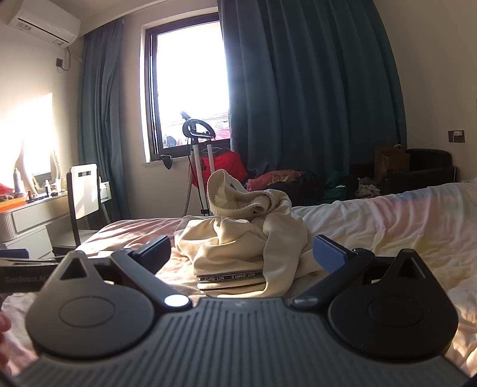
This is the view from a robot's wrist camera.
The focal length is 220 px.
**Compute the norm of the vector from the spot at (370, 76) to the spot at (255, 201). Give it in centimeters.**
180.3cm.

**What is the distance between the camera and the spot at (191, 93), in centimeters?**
184.8cm.

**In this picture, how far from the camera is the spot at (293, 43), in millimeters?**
1532mm.

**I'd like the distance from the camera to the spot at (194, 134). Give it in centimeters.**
117.7cm.

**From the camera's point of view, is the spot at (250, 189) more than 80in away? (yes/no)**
No.

